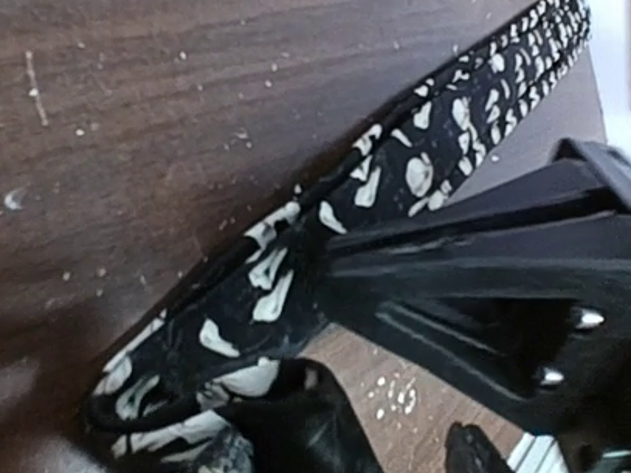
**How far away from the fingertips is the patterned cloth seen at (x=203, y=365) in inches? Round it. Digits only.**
2

